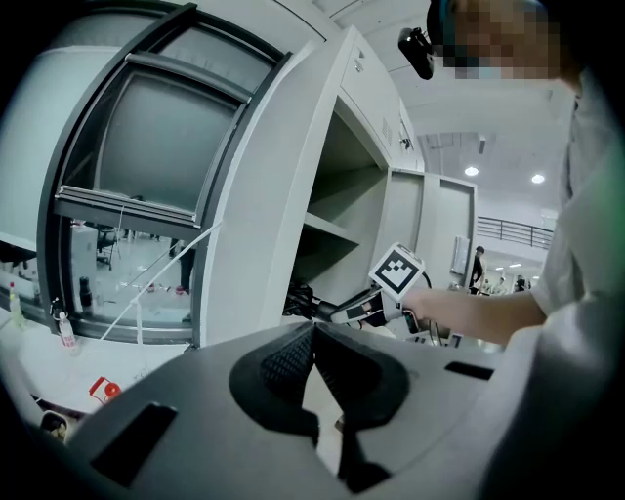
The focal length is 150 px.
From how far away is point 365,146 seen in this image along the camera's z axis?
0.966ft

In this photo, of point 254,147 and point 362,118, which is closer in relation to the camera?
point 362,118

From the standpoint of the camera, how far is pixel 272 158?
0.223 metres

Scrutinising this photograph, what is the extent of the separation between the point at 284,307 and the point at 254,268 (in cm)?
14.8

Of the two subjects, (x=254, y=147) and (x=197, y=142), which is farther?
(x=197, y=142)

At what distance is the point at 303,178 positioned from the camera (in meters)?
0.171

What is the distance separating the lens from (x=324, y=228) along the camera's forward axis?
0.960 feet

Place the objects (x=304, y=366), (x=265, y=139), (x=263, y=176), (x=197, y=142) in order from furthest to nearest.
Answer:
(x=197, y=142), (x=265, y=139), (x=263, y=176), (x=304, y=366)

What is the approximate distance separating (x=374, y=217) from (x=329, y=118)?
277mm

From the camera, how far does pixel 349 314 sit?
25.2 centimetres

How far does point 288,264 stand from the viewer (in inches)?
7.03

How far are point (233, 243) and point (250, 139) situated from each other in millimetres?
425

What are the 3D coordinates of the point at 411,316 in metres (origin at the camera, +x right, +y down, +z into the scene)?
(0.173, 0.118, 0.217)

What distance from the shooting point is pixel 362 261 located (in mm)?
396

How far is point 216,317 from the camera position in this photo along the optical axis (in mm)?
339

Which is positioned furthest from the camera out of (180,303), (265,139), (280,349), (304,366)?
(180,303)

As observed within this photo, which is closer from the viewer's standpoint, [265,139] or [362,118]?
[362,118]

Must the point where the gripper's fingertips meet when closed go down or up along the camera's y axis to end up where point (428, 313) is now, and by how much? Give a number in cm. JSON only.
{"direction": "down", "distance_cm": 5.9}

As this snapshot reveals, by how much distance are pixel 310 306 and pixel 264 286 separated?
166 millimetres

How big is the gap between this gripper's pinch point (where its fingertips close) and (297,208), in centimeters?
12.4

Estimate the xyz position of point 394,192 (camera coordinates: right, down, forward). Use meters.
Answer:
(0.218, -0.153, 0.354)

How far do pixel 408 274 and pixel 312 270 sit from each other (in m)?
0.361

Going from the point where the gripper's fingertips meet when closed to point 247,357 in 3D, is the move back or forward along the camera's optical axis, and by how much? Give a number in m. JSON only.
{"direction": "back", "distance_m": 0.058}

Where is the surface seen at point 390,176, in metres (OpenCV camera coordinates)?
(0.210, -0.200, 0.351)

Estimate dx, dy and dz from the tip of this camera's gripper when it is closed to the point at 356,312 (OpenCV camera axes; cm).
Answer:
(7.0, 6.0, 13.5)

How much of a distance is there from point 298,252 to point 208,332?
18.23 inches

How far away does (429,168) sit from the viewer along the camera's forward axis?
4.104 m
